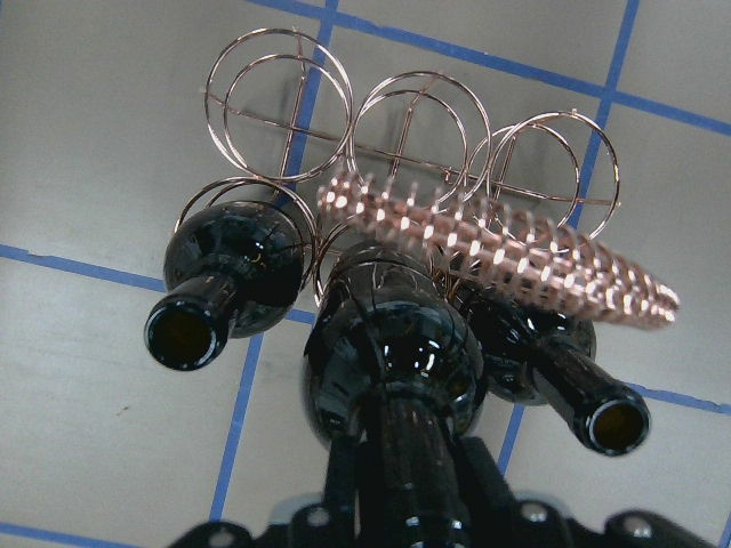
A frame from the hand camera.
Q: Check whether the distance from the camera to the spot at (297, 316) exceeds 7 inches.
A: yep
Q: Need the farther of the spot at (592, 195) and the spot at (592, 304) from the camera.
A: Looks like the spot at (592, 195).
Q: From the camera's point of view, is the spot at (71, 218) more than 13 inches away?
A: yep
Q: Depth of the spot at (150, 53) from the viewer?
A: I'd say 16.0 inches.
